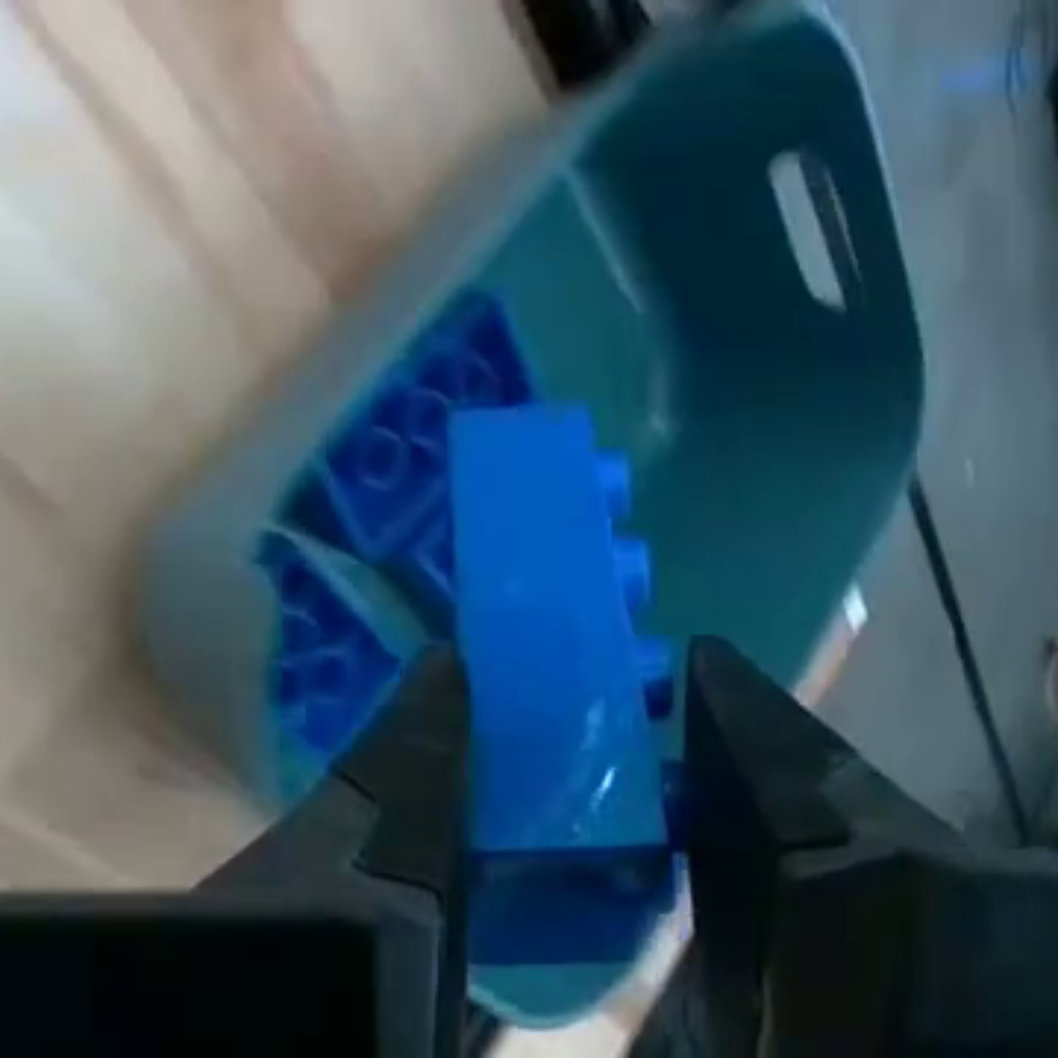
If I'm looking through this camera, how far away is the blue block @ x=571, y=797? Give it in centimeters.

8.5

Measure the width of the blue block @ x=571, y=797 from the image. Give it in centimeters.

1.7

